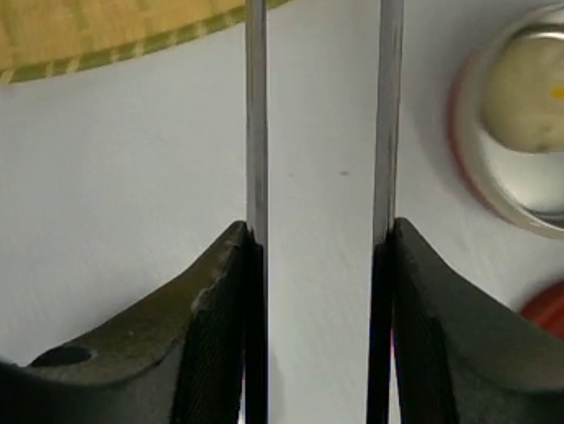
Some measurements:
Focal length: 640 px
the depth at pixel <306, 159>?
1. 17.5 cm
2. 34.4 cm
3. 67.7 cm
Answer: 2. 34.4 cm
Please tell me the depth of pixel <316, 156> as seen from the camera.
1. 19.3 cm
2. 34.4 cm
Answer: 2. 34.4 cm
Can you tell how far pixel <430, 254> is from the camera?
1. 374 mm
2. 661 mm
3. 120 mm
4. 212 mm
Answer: 3. 120 mm
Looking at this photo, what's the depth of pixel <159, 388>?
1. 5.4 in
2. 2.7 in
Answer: 2. 2.7 in
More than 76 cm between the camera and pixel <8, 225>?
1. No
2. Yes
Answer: 1. No
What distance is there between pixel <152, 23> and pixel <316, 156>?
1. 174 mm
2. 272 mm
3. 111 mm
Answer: 3. 111 mm
